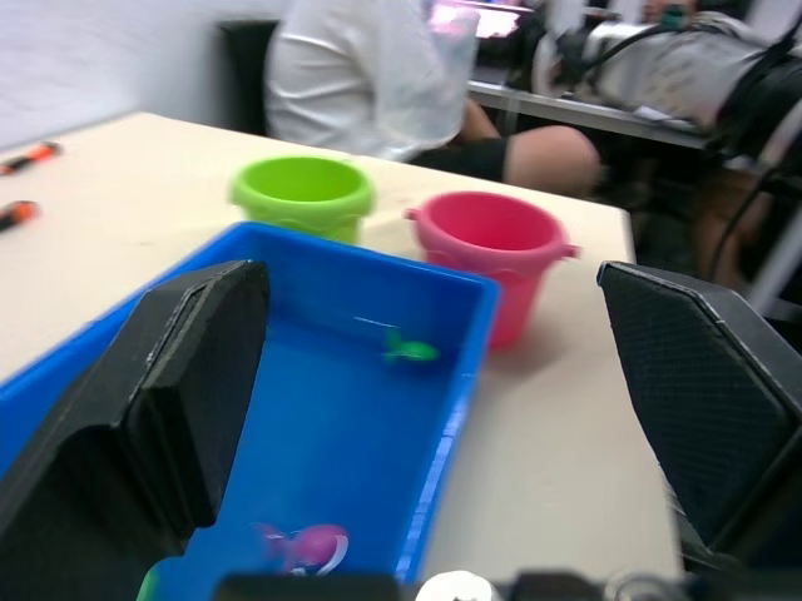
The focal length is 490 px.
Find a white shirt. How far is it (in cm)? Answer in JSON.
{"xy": [330, 46], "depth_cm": 84.9}
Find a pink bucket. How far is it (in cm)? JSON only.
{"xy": [496, 237], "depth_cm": 40.4}
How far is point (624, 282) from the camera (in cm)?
9.0
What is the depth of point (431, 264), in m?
0.322
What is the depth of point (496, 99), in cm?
115.4
